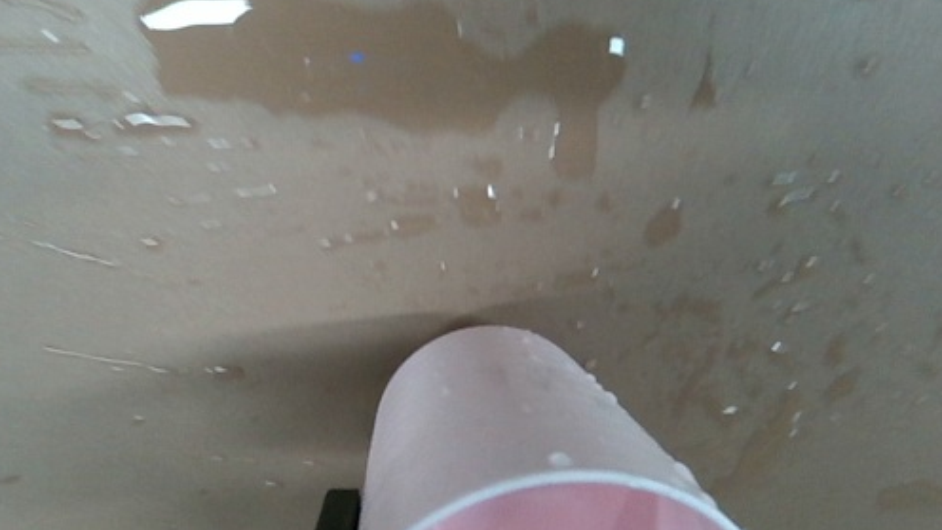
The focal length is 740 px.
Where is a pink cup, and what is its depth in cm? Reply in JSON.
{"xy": [511, 475], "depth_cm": 11.3}
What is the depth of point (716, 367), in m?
0.21
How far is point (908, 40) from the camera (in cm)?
18.5
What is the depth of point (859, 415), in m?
0.22
